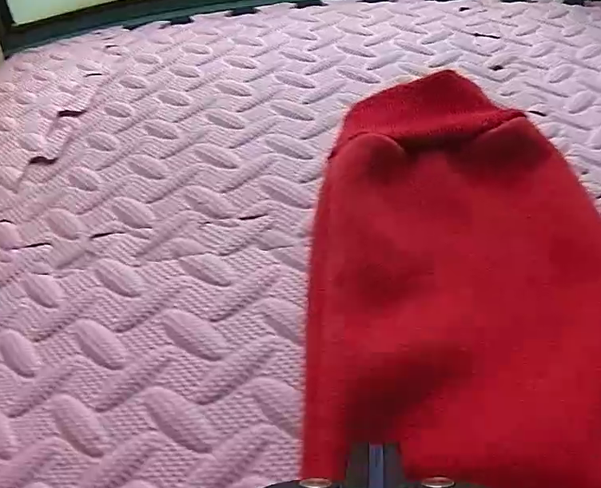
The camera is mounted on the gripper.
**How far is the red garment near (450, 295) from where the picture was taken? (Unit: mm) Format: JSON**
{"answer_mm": 198}

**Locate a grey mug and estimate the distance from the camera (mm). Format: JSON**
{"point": null, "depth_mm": null}

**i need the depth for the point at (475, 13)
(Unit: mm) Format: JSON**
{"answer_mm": 429}

